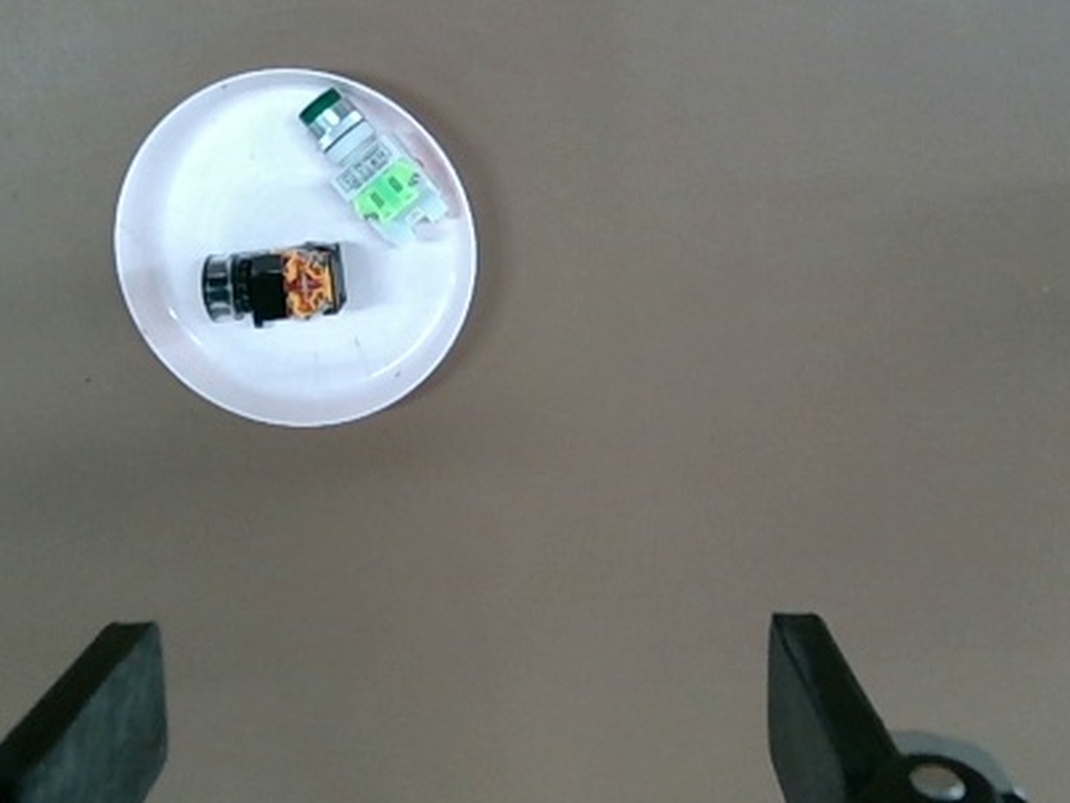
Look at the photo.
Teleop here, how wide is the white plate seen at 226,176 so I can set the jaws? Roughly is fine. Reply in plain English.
The real width of the white plate seen at 226,176 is roughly 19 cm.
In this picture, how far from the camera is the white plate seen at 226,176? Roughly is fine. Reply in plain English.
The depth of the white plate seen at 226,176 is 53 cm.
